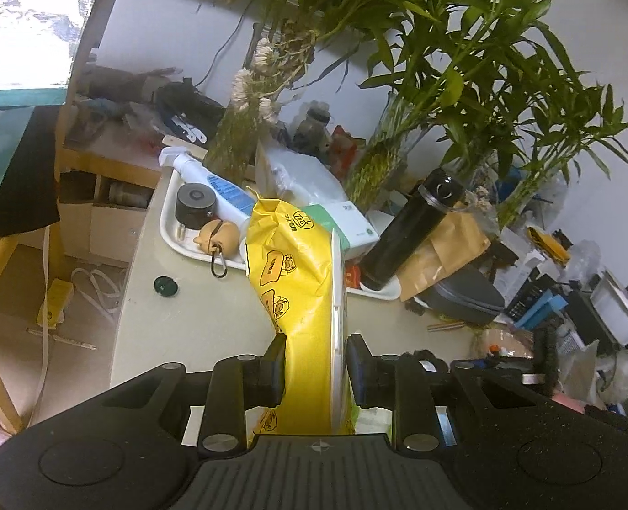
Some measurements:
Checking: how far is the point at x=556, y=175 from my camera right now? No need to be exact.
121 centimeters

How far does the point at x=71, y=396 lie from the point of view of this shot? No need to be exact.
54 centimeters

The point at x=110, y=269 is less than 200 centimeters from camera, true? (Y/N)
Y

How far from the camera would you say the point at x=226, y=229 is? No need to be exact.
44 centimeters

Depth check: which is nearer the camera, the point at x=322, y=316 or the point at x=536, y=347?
the point at x=322, y=316

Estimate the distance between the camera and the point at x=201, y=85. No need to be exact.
92 centimeters

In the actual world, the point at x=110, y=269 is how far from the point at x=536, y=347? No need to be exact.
96 centimeters

